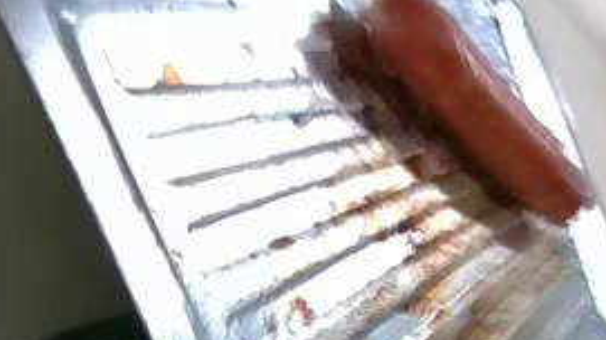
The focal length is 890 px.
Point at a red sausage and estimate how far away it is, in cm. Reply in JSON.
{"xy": [417, 36], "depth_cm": 17.2}
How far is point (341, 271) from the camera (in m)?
0.145
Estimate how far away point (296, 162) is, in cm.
14.2
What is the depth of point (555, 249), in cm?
22.4
